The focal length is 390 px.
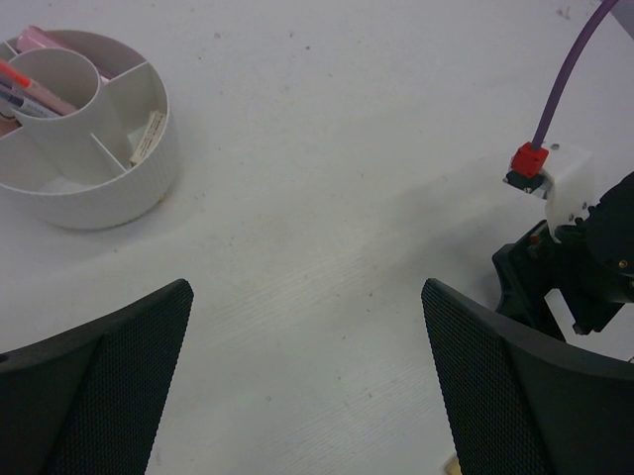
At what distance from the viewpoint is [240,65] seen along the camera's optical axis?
44.5cm

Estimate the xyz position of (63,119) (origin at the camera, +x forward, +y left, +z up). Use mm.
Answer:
(259, 176, 82)

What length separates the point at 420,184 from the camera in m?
0.439

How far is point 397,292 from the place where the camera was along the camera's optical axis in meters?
0.389

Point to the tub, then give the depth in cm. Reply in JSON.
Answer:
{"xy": [109, 203], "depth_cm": 29.6}

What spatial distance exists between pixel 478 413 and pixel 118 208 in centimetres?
30.4

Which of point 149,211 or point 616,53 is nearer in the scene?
point 149,211

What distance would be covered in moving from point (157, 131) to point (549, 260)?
345 millimetres

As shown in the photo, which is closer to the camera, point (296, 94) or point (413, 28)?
point (296, 94)

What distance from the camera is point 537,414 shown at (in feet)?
0.254

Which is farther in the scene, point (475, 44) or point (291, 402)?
point (475, 44)

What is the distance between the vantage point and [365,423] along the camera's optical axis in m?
0.341

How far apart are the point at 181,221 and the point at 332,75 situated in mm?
253

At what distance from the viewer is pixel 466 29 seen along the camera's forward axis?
1.790 ft

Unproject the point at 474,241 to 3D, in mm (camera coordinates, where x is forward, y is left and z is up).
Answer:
(428, -167, -2)

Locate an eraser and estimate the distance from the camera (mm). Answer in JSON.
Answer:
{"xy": [149, 135], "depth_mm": 327}

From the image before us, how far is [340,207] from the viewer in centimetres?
40.9

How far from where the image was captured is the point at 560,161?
0.952ft

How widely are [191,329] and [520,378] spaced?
30.4 cm
